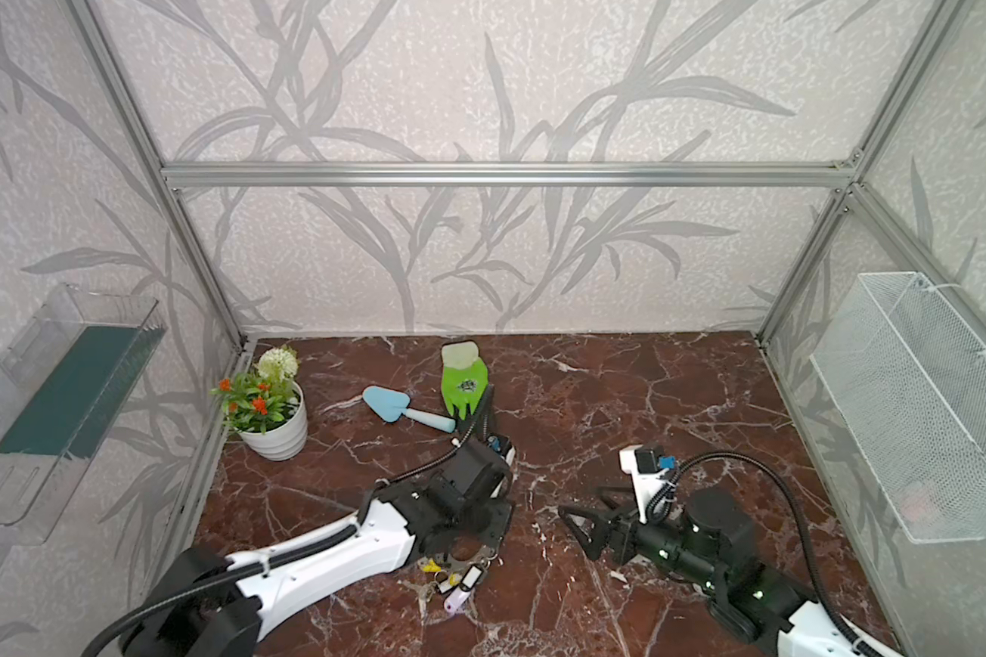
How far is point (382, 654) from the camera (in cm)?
82.1
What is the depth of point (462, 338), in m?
1.23
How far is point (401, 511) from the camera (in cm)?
59.4
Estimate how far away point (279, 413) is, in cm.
92.9
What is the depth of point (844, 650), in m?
0.52
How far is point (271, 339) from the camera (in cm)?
121.4
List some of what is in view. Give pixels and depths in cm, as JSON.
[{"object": "white wire mesh basket", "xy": [948, 461], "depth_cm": 77.8}]
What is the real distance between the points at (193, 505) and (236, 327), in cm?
41.7
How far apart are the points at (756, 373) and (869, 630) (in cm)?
51.6
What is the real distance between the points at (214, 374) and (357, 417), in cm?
35.4
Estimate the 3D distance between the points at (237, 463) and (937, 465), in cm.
112.2
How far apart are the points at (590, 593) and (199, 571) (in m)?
0.61
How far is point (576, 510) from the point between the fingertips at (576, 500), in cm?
6.1
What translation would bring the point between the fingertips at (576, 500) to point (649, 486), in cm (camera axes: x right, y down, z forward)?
7.6, -3.4, -7.8
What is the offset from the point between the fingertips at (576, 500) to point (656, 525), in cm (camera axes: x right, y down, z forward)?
8.3, 1.3, -8.5
